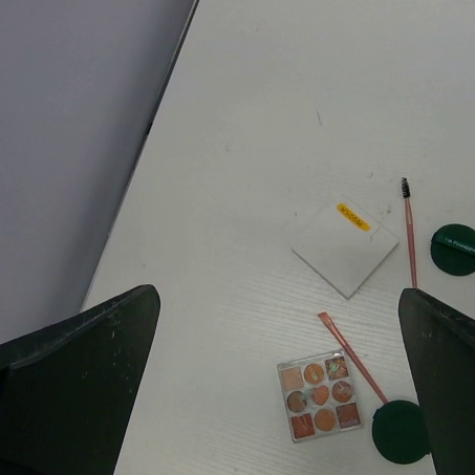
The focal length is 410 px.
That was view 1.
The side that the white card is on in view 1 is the right.
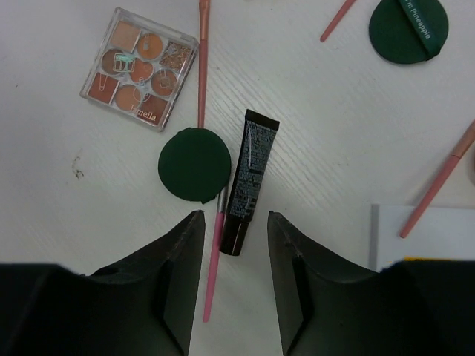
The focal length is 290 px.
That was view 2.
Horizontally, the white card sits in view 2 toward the right.
